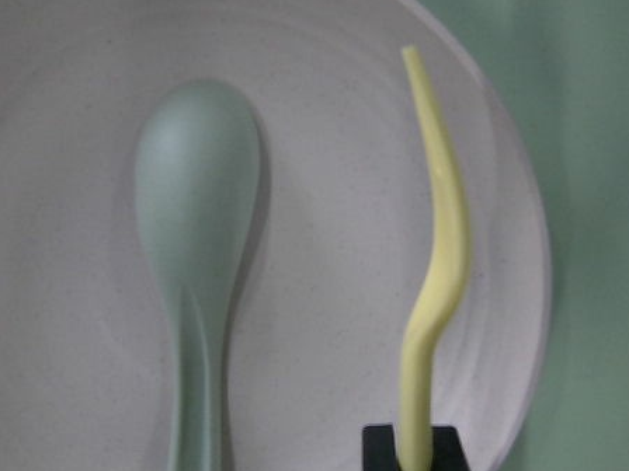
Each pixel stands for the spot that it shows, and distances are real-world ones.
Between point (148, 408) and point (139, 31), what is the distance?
0.116 m

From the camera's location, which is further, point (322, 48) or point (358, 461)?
point (358, 461)

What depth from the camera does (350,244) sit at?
197 mm

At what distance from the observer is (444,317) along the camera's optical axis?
5.93 inches

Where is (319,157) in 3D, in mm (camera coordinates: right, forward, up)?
(2, 194, 23)

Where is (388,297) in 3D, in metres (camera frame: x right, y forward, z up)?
(0.023, 0.199, -0.019)

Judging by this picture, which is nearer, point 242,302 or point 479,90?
point 479,90

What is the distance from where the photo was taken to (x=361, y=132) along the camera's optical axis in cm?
19.1

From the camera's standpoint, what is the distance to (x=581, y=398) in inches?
7.89

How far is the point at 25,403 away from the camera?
216 millimetres

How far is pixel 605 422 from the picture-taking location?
0.658ft

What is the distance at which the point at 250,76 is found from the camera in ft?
0.633

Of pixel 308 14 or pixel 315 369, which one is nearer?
pixel 308 14

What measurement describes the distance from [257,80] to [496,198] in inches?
3.05

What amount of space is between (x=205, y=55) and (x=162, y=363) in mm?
96

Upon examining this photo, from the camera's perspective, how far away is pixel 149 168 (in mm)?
186

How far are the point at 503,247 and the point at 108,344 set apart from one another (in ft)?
0.412

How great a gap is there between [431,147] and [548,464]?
0.369ft

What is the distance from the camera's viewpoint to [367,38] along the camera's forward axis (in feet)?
0.596

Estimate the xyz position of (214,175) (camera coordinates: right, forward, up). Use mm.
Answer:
(-27, 182, 16)

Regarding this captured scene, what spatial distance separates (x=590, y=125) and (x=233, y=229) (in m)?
0.110
